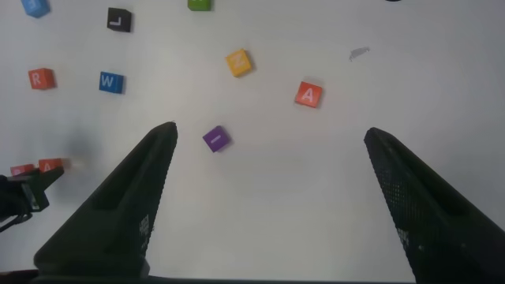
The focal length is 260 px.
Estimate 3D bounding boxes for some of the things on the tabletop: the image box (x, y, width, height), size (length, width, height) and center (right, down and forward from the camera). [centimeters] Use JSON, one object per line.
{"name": "blue cube", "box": [99, 72, 25, 22], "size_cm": [3.5, 2.8, 1.6], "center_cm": [-22.0, -9.3, 40.2]}
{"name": "red cube", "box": [28, 68, 27, 22], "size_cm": [3.3, 3.3, 1.5], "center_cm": [-34.7, -10.3, 41.9]}

